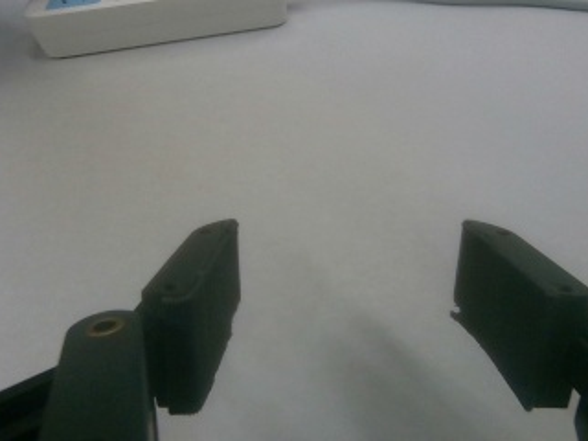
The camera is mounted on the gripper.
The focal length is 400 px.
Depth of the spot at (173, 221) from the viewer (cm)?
18.3 cm
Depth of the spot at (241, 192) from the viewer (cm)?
19.1 cm
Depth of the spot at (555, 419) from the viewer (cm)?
11.8 cm
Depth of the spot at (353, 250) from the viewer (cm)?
16.5 cm
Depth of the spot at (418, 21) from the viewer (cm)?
27.9 cm
